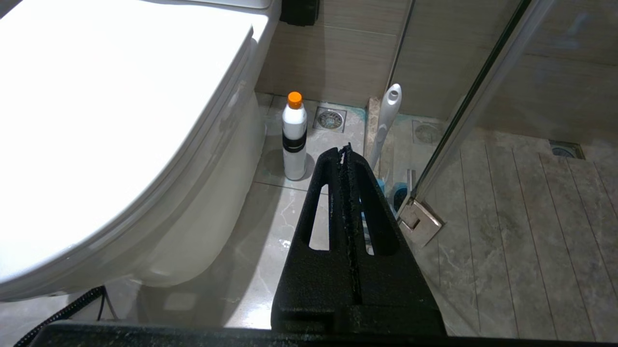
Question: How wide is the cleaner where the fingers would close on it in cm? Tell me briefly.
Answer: About 5.9 centimetres, judging by the image.

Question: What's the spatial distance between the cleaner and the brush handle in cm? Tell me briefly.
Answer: Straight line: 29.4 centimetres.

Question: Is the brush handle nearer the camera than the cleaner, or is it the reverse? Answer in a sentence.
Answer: The brush handle is nearer.

